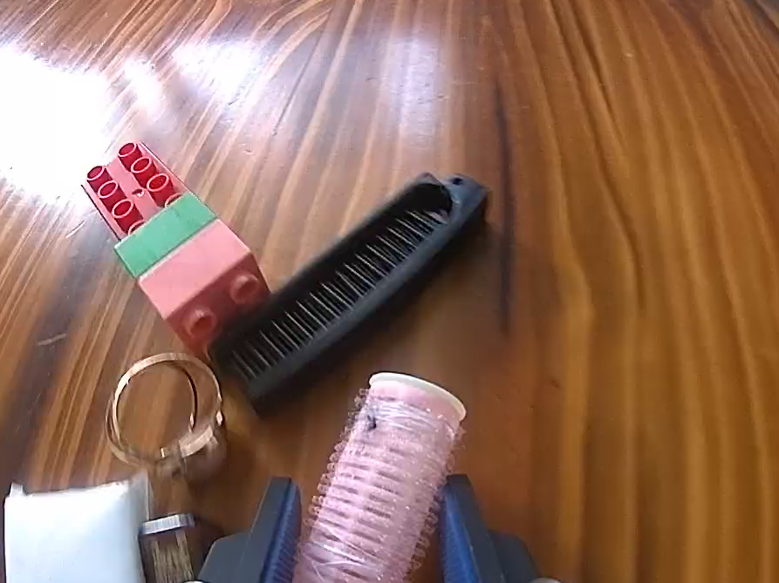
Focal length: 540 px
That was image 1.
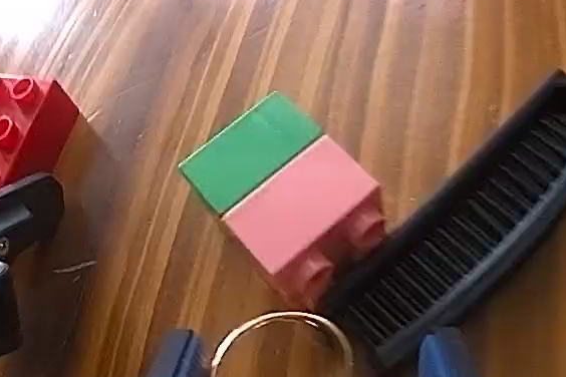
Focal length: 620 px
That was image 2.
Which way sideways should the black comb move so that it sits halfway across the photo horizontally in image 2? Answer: left
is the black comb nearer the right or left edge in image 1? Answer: left
